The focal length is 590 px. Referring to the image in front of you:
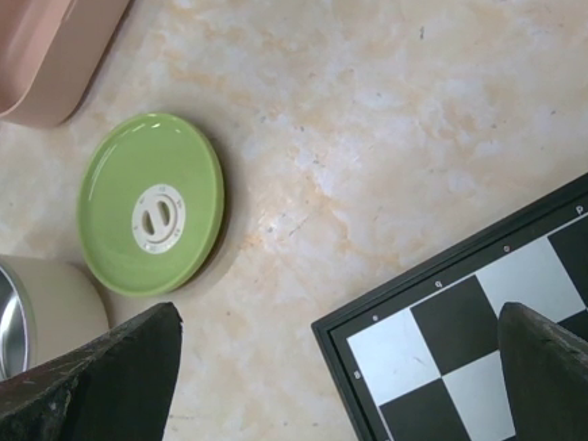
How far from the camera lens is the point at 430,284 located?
271 mm

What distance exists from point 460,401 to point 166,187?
217 millimetres

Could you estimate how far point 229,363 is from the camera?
346 millimetres

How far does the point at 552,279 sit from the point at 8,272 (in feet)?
0.97

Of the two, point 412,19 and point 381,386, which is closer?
point 381,386

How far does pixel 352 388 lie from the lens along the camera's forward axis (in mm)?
284

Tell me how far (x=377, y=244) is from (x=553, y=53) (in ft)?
0.42

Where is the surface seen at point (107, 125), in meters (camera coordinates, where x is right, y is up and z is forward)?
(-0.127, 0.065, 0.420)

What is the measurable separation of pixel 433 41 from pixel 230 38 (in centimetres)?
13.4

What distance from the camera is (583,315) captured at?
0.23m

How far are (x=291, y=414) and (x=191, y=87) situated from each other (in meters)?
0.21

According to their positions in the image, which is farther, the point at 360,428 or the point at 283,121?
the point at 283,121

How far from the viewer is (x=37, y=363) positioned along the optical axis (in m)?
0.34

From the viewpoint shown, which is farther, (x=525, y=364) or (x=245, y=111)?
(x=245, y=111)

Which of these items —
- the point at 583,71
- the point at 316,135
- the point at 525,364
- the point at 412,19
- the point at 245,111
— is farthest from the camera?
the point at 245,111

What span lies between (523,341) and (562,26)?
0.21 meters

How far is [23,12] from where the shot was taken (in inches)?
18.37

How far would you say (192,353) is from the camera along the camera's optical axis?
1.180 ft

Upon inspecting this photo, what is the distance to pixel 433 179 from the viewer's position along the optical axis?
298 mm

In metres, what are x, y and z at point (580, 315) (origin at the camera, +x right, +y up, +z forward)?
(0.121, -0.040, 0.234)

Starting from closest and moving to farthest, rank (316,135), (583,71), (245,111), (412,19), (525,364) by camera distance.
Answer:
(525,364), (583,71), (412,19), (316,135), (245,111)

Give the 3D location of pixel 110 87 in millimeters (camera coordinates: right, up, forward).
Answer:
(-126, 92, 423)

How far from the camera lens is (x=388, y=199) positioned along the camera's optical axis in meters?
0.31
